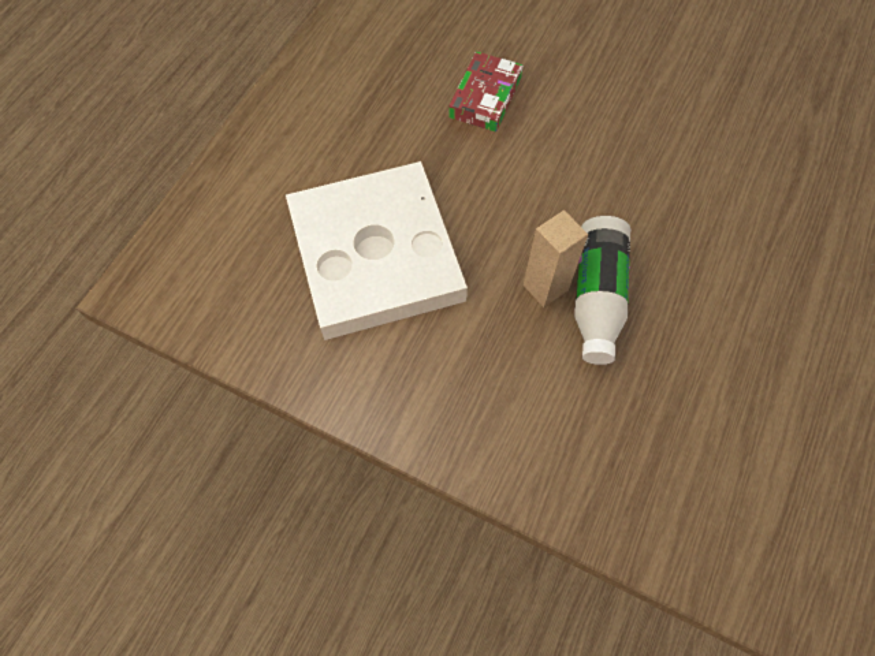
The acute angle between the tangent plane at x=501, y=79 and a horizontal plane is 0 degrees.
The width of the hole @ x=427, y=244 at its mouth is 0.032 m.
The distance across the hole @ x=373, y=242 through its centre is 0.042 m.
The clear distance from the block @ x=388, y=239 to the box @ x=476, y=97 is 0.091 m.
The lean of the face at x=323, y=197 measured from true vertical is 90 degrees.
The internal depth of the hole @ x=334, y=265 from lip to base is 0.013 m.
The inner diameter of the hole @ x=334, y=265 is 0.036 m.
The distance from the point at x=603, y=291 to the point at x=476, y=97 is 0.290 m.
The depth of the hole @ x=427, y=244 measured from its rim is 0.006 m.
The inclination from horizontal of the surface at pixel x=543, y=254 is 90 degrees.
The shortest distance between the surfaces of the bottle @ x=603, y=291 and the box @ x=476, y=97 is 0.166 m.
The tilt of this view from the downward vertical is 25 degrees.
